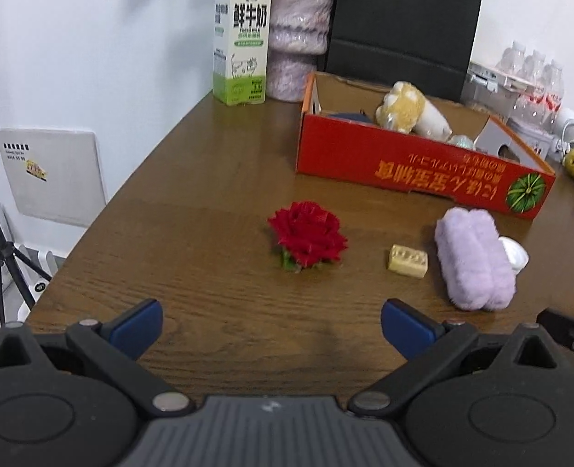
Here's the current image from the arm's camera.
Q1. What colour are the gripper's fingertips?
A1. The gripper's fingertips are blue.

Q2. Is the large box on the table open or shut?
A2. Open

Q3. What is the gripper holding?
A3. Nothing

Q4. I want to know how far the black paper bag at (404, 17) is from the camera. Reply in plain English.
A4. 474 millimeters from the camera.

